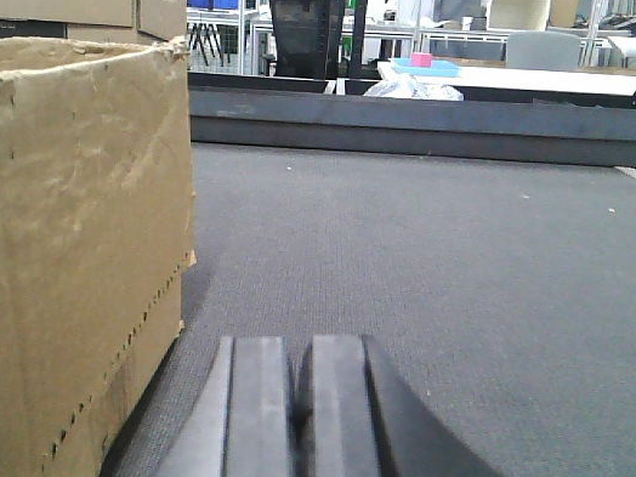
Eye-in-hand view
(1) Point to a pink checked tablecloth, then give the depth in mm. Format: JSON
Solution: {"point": null, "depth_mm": null}
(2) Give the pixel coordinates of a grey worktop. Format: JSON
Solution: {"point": [454, 285]}
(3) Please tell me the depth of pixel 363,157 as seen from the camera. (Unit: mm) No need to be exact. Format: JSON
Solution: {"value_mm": 931}
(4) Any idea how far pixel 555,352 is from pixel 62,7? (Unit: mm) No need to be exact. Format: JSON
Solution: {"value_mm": 769}
